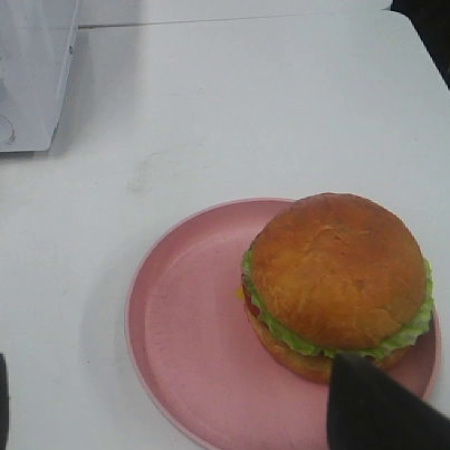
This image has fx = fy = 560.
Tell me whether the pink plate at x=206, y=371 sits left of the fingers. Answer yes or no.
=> no
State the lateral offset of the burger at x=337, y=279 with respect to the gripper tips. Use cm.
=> right: 9.8 cm
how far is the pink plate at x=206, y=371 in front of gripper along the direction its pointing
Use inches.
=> 8.9 in
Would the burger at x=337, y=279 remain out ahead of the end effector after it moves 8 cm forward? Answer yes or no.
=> yes
